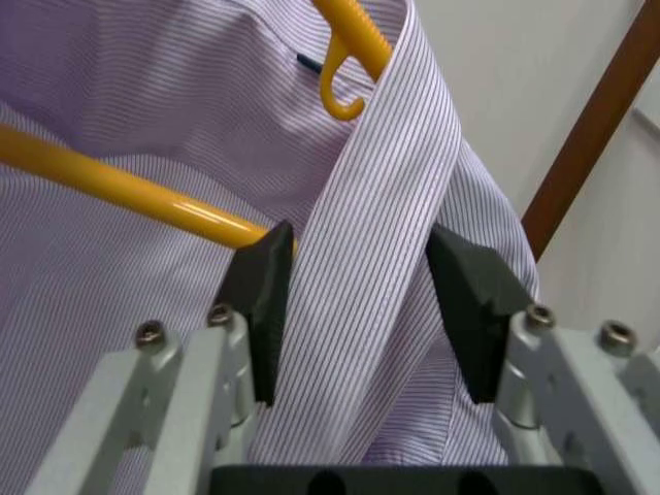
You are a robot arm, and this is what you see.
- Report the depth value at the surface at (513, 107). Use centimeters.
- The camera is 59.3 cm from the surface at (513, 107).
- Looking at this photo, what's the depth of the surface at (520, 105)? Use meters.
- Somewhere near 0.591 m.
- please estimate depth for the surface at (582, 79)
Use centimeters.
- It's roughly 58.3 cm from the lens.
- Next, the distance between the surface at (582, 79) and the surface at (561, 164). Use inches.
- It comes to 4.4 in.
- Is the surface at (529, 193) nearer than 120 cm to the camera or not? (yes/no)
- Yes.
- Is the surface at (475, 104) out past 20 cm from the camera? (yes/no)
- Yes.
